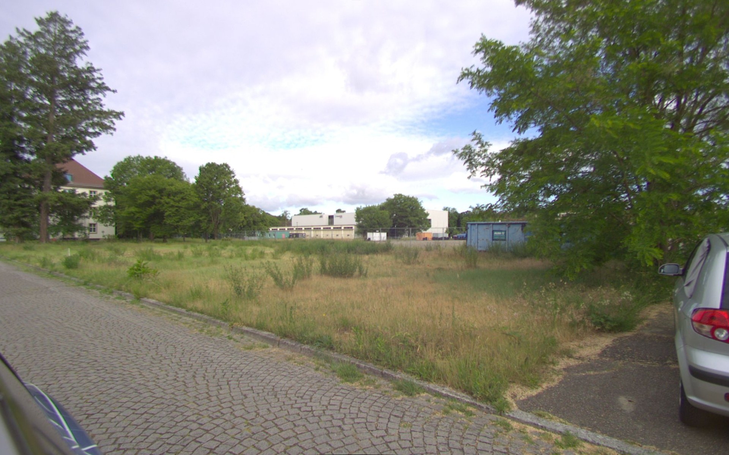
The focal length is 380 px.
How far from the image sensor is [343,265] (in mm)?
12051

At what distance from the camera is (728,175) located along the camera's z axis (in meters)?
5.18

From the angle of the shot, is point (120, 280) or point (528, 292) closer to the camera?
point (528, 292)

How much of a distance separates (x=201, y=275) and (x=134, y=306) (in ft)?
15.9

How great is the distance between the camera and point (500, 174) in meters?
9.86

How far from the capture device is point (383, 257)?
20.2 metres

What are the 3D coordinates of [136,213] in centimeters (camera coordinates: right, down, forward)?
(-3557, -198, 6052)

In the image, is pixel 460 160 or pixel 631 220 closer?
pixel 631 220

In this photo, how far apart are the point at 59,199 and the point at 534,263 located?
52.6m

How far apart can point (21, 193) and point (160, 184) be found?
1774cm

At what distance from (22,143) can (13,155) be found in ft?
5.63

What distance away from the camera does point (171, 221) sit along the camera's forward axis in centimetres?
5738

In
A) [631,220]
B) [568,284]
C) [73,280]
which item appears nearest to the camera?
[568,284]

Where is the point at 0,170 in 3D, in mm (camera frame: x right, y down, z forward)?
(-42109, -6378, 44471)

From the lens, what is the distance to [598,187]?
8.93m

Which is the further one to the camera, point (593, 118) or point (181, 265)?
point (181, 265)

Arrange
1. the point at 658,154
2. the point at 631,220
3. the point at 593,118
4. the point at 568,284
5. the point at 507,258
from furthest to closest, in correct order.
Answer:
the point at 507,258
the point at 631,220
the point at 568,284
the point at 593,118
the point at 658,154

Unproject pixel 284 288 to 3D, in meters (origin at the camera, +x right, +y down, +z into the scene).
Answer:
(-1.96, 1.61, 10.08)

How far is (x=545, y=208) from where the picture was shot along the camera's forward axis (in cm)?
766

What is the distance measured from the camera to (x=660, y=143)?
196 inches

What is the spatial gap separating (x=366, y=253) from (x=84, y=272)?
508 inches

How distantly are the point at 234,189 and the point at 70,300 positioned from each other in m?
47.2

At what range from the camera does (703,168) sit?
552 centimetres
